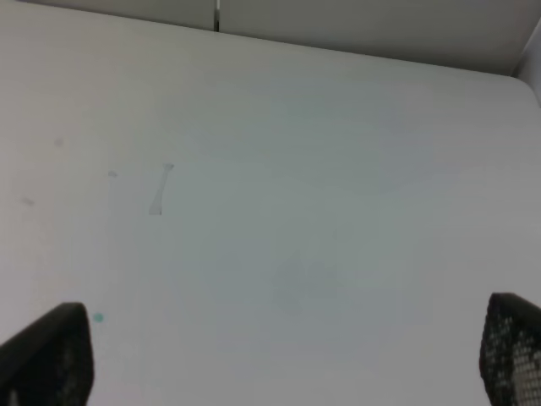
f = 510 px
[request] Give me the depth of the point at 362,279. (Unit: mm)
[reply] 451
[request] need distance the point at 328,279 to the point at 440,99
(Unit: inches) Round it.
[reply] 13
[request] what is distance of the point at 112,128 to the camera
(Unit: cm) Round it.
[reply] 53
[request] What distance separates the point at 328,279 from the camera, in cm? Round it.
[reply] 45
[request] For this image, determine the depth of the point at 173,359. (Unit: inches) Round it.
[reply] 15
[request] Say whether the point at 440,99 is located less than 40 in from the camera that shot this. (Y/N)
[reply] Y
